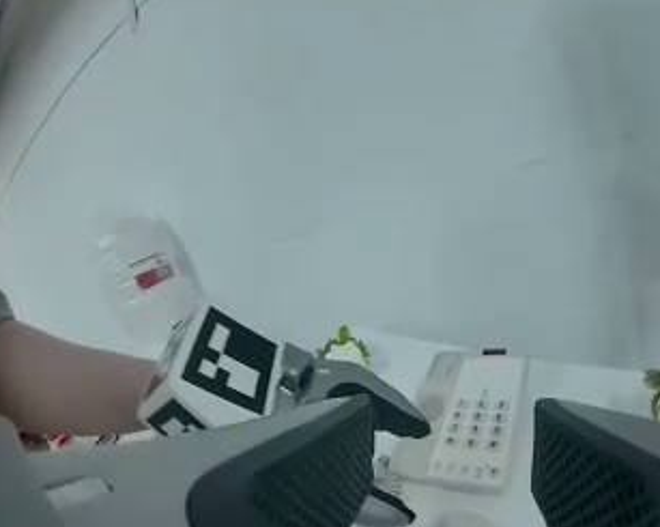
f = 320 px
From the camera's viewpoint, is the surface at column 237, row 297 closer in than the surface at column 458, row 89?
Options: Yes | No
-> No
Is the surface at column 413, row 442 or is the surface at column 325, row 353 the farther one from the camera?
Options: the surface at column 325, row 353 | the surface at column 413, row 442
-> the surface at column 325, row 353
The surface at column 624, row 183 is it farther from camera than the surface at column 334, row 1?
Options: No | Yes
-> No
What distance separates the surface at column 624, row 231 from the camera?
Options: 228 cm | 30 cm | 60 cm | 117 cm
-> 60 cm
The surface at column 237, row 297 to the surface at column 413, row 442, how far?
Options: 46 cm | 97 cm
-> 97 cm
